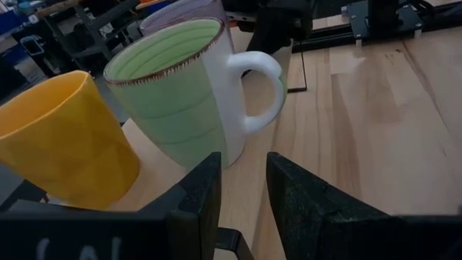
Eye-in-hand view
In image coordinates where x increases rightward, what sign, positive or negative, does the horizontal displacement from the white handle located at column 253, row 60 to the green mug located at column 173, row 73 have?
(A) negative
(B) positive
A
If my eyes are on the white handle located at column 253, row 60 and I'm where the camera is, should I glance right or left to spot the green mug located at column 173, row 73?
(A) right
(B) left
B
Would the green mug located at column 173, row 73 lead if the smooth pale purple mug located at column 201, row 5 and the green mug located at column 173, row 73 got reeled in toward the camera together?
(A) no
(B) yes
B
